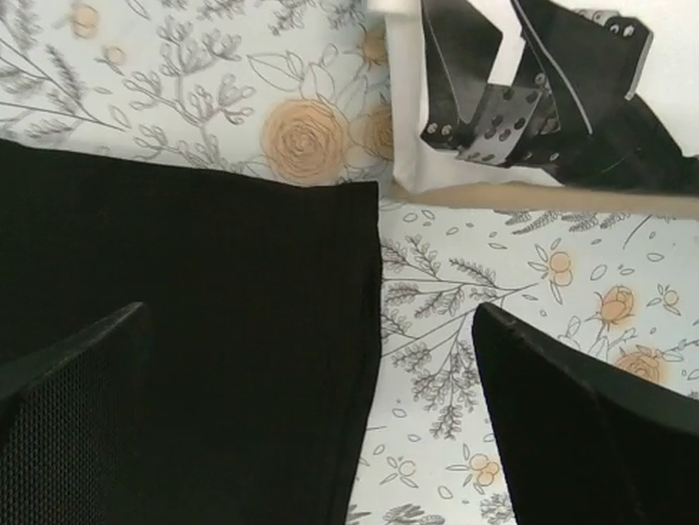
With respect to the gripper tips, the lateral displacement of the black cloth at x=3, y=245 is 13.3 centimetres left.
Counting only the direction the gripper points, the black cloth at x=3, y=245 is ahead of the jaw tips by 7.1 centimetres.
